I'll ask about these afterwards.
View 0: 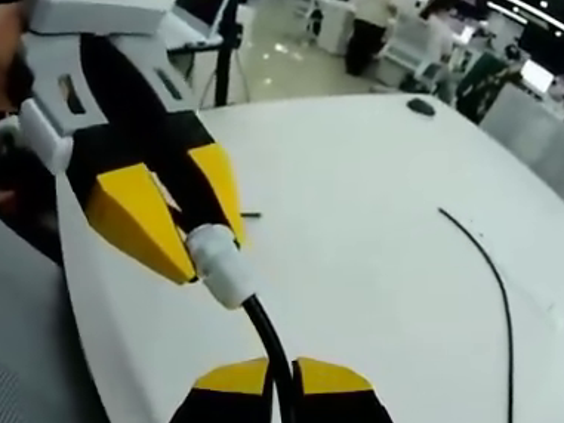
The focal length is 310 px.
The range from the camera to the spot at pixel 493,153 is 80.8cm.
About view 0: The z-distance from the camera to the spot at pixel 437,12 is 260.9cm.
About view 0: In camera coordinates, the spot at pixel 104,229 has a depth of 10.0cm.
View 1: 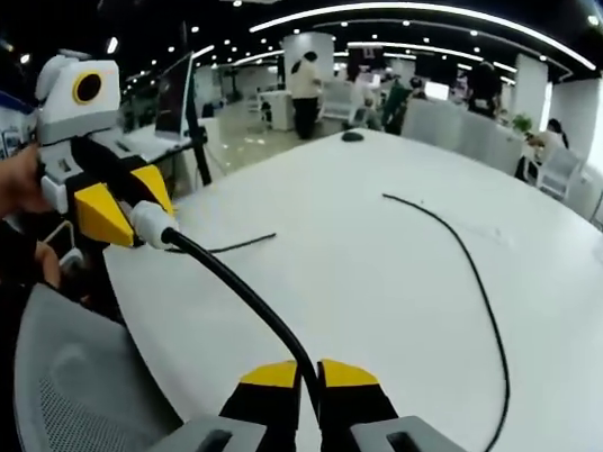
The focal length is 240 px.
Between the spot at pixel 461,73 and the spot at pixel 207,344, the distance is 401.6cm.
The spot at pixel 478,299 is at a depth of 27.9cm.
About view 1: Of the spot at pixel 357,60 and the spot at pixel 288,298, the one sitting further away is the spot at pixel 357,60.
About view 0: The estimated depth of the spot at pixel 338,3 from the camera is 354.2cm.
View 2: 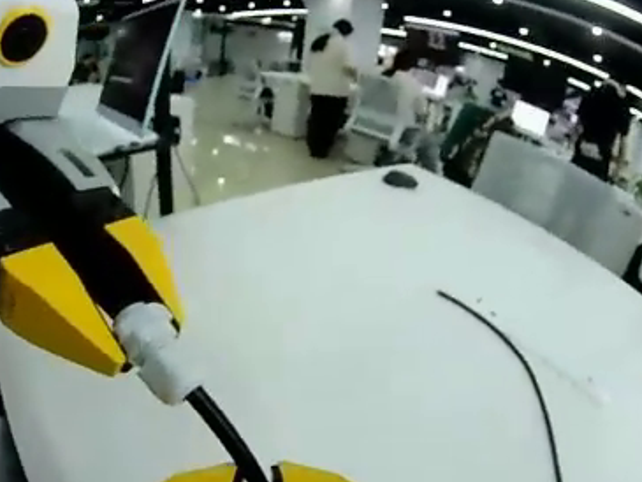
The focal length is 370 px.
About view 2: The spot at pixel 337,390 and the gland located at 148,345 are 29.8cm apart.
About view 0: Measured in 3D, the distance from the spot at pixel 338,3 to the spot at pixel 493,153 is 380.7cm.
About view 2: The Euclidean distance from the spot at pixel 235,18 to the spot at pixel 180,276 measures 636.1cm.
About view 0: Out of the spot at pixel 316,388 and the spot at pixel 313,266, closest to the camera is the spot at pixel 316,388.
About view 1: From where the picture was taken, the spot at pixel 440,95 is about 275.1cm away.
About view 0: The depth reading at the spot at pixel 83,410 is 20.2cm.
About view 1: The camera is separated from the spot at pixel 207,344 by 25.6cm.
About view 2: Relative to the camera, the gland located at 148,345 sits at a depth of 9.5cm.
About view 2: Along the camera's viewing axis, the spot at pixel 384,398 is 36.0cm out.
